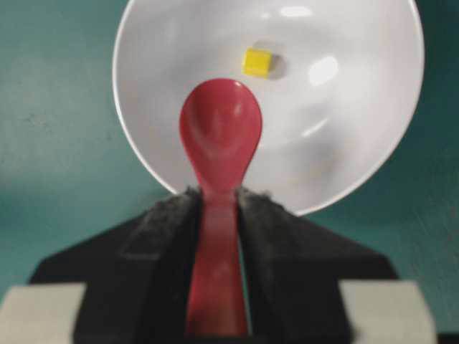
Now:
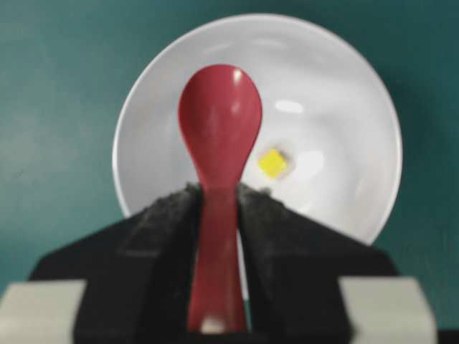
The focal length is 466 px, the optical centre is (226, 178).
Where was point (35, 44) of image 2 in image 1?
out of view
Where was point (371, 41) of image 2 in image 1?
out of view
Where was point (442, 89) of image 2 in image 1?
out of view
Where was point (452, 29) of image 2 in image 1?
out of view
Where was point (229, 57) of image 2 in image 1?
out of view
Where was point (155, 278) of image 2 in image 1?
on the gripper
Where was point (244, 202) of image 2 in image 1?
on the gripper
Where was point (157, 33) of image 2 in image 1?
out of view
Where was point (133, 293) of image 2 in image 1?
on the gripper
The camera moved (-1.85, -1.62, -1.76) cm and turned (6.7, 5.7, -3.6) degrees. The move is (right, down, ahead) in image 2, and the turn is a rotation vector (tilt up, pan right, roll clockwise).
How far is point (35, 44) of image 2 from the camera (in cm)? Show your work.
In image 1: out of view, so can't triangulate
Depth by eye ~ 35.8 cm
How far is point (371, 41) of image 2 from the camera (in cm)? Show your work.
In image 1: out of view, so can't triangulate
Depth by eye ~ 30.7 cm
